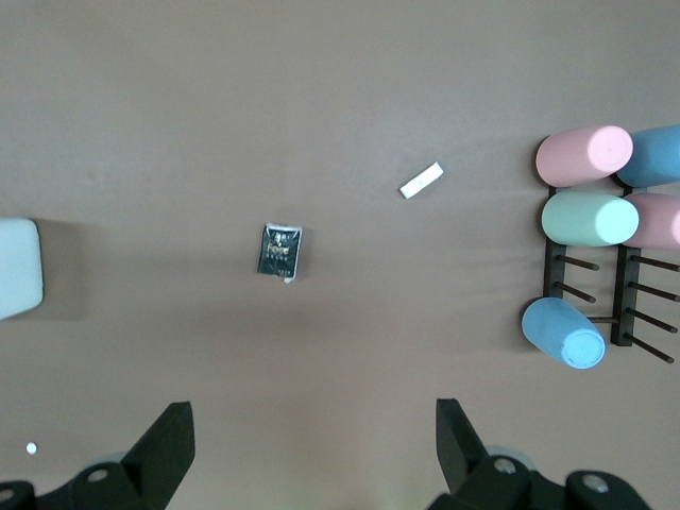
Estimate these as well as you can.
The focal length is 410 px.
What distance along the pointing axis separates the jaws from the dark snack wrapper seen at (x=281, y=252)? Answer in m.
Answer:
0.441 m
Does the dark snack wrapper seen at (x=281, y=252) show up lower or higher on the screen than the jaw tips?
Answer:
Higher
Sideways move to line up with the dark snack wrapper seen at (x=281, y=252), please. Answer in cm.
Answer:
Left by 7.5 cm
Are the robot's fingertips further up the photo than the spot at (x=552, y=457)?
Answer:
Yes
